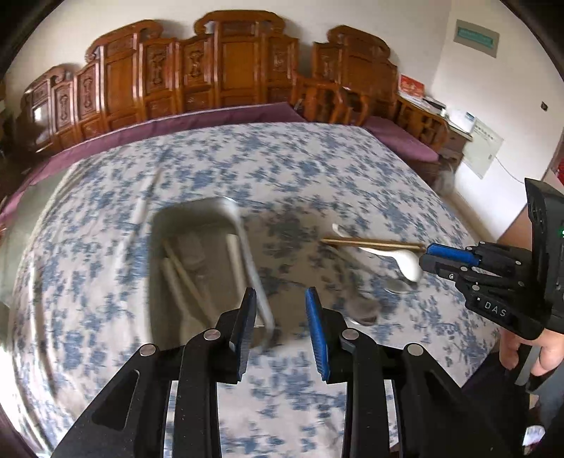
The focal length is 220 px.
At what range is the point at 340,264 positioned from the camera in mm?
308

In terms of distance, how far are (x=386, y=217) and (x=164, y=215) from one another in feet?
1.280

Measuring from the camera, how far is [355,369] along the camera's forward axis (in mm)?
61

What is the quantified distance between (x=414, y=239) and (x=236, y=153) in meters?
0.434

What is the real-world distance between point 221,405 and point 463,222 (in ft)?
6.137

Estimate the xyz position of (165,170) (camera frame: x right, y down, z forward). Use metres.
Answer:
(-0.259, -0.154, 0.416)

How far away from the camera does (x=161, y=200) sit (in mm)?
354

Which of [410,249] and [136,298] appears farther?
[410,249]

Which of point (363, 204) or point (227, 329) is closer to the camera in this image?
point (227, 329)

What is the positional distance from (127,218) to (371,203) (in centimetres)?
47.0

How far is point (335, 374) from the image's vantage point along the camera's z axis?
0.065 meters

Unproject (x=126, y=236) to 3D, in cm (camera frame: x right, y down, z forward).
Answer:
(-26.0, -0.6, 29.5)

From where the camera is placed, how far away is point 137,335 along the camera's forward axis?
8.04 inches

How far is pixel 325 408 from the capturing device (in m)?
0.181

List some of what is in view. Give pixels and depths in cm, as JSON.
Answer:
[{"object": "metal spoon", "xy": [365, 310], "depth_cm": 26.4}, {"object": "white spoon", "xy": [405, 262], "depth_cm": 29.5}, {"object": "purple undercloth", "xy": [176, 122], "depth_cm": 87.5}, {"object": "metal tray", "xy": [160, 254], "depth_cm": 26.8}]

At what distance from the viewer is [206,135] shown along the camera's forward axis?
21.09 inches

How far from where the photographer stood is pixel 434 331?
0.801 feet

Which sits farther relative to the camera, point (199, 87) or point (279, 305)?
point (199, 87)
